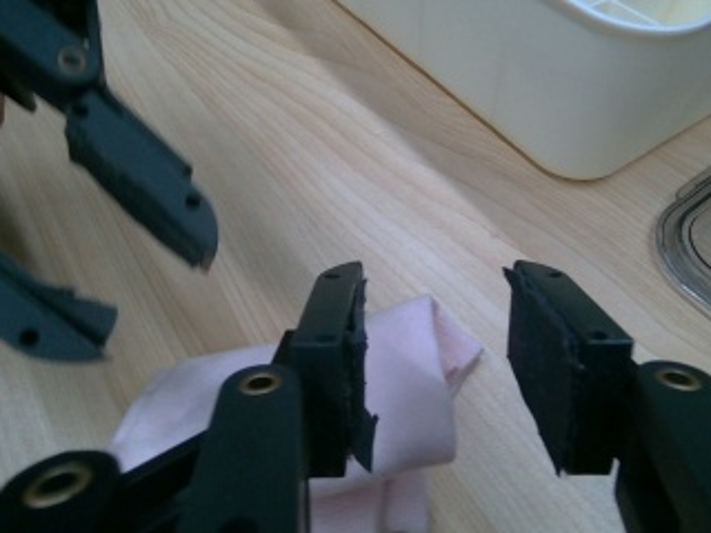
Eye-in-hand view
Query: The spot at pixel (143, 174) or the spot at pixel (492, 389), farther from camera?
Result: the spot at pixel (492, 389)
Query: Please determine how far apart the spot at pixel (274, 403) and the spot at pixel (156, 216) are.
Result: about 58 mm
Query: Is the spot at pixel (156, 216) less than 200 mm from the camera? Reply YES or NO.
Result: YES
